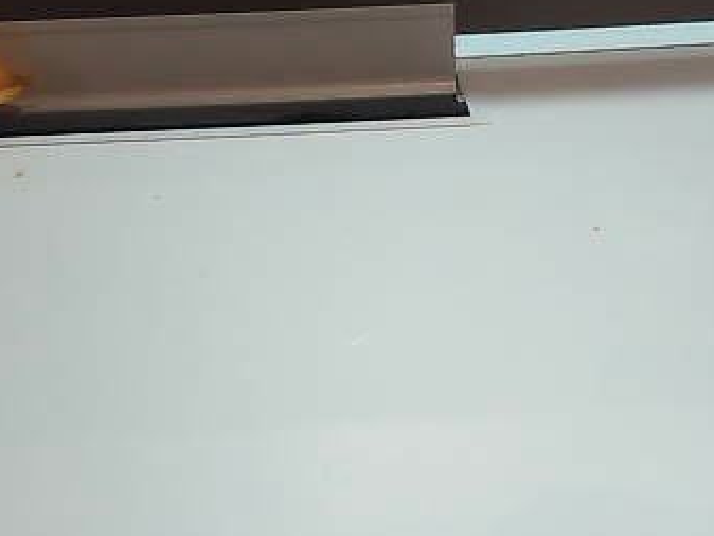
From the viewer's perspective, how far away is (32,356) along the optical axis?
42.6 cm

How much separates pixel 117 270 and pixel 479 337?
0.632ft

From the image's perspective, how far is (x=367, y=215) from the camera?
53.7 cm

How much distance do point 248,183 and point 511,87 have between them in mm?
240

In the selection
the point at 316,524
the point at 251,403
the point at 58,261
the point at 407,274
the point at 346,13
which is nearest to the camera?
the point at 316,524

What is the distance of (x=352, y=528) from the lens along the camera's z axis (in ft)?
1.048

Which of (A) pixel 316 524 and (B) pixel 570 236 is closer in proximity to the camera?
(A) pixel 316 524

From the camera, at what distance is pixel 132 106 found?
0.720m

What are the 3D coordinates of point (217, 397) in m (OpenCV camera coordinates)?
(-0.057, 0.053, 0.391)

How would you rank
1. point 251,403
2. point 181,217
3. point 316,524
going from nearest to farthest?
point 316,524, point 251,403, point 181,217

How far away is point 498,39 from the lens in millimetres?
808

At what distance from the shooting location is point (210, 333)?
436 mm

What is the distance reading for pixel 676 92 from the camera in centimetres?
69.0

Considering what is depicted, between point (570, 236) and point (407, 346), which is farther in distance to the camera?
point (570, 236)

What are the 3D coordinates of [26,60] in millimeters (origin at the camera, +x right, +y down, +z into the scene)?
(-244, -153, 736)

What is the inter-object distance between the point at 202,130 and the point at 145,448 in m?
0.348

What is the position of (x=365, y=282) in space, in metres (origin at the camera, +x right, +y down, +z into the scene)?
(0.004, 0.007, 0.468)

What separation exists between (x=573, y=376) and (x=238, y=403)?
0.136m

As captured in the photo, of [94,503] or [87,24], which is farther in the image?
[87,24]

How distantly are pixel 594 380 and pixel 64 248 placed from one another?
290mm

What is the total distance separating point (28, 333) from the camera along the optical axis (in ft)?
1.459

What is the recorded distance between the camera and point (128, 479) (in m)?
0.349

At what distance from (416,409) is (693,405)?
0.108 m
